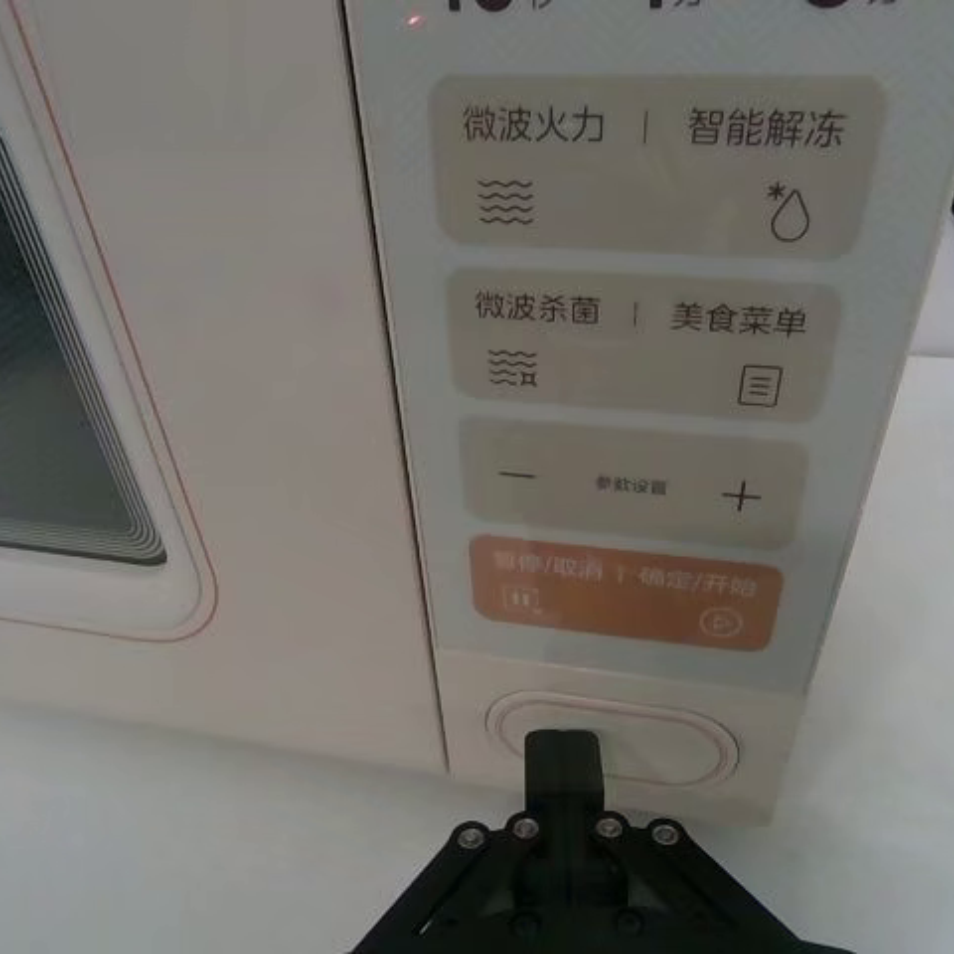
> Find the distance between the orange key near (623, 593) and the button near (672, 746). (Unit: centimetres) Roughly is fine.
Roughly 5 centimetres in a straight line.
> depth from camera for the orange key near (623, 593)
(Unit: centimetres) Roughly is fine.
Approximately 15 centimetres.
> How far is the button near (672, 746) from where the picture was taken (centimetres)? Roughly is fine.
About 18 centimetres.
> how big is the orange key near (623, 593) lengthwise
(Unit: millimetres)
That's around 59 millimetres.
